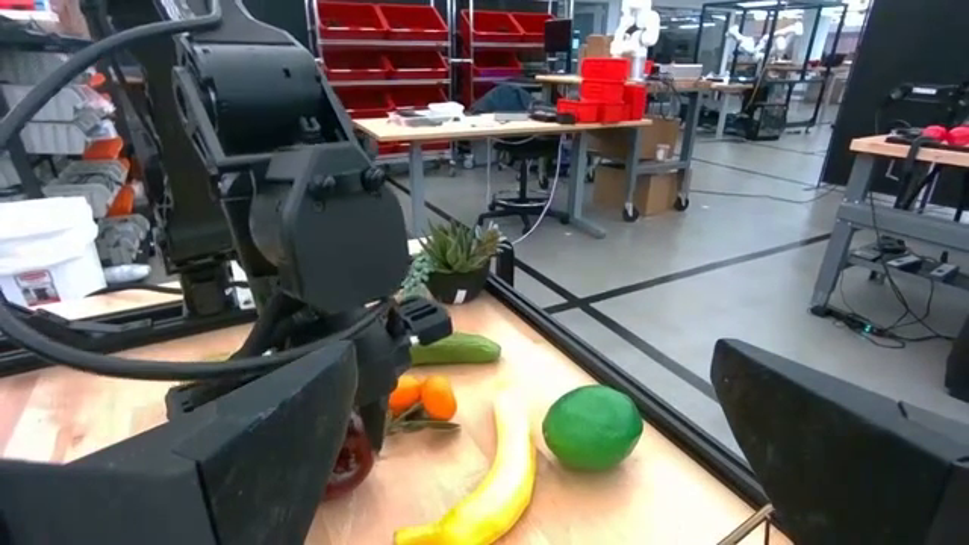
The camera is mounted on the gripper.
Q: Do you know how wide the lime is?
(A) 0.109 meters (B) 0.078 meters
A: (B)
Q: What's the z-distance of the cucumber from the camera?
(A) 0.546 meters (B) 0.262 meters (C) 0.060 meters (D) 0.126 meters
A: (A)
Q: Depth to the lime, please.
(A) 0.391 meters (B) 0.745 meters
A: (A)
